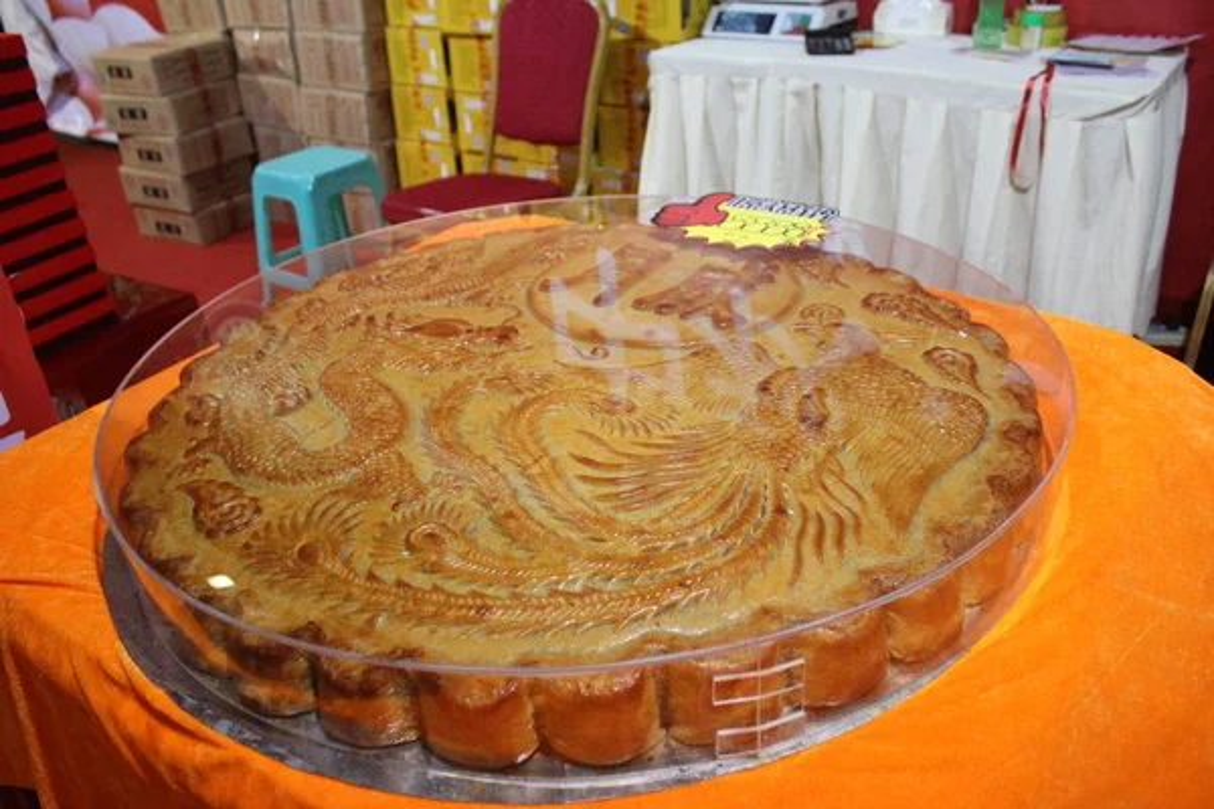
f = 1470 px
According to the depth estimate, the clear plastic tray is 1.41 m from the camera.
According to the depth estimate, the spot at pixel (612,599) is 1.44 m from the camera.
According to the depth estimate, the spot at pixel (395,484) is 1.55 m from the camera.
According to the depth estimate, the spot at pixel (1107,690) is 1.45 m from the camera.
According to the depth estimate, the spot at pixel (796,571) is 1.46 m from the camera.
